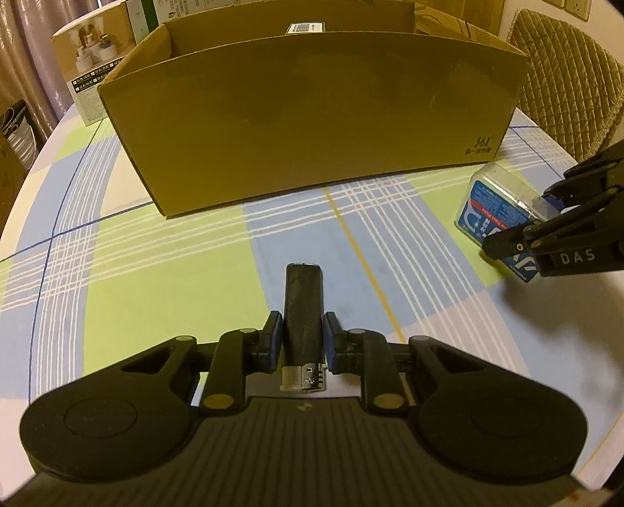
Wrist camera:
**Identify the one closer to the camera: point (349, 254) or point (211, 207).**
Weighing point (349, 254) against point (211, 207) for camera distance, the nearer is point (349, 254).

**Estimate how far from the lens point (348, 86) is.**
From the viewpoint of this photo, point (348, 86) is 0.168 metres away.

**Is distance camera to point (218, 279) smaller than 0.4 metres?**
yep

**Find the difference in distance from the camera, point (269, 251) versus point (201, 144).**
The extra depth of point (269, 251) over point (201, 144) is 0.027 metres.

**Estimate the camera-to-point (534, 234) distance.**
The camera sees point (534, 234) at a depth of 0.128 metres.

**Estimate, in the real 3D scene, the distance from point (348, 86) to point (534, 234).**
distance from point (348, 86) to point (534, 234) is roughly 0.147 metres

